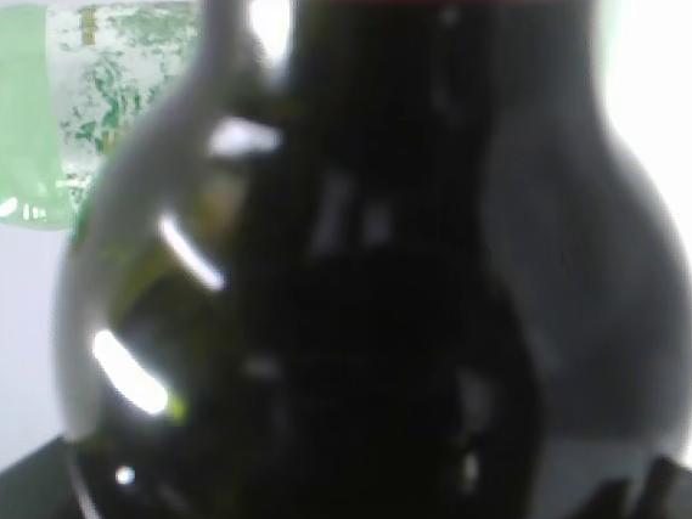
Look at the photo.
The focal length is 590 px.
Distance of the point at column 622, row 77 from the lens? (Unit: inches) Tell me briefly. 6.8 in or so.
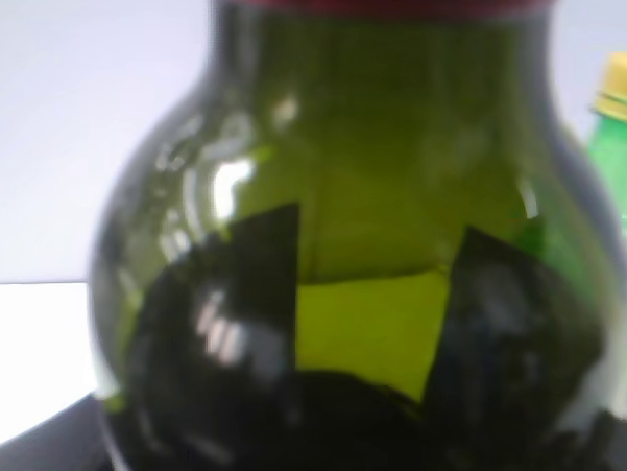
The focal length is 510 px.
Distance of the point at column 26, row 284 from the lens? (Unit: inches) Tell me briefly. 17.1 in or so.
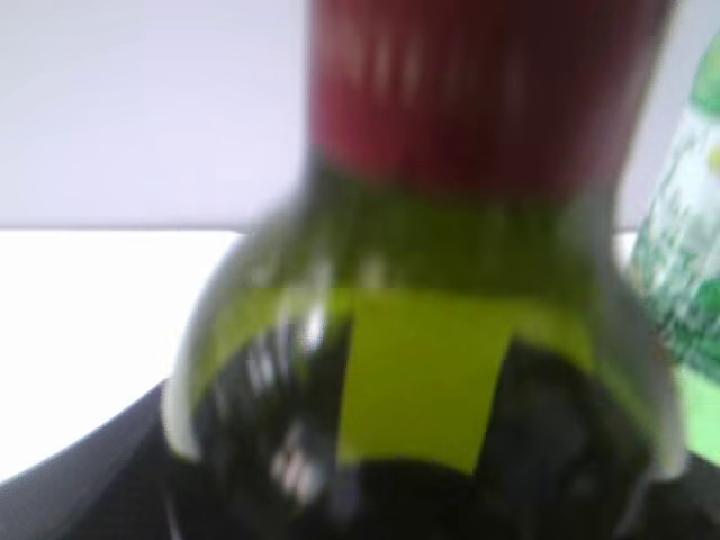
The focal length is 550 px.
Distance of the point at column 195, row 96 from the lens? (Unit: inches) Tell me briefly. 13.3 in or so.
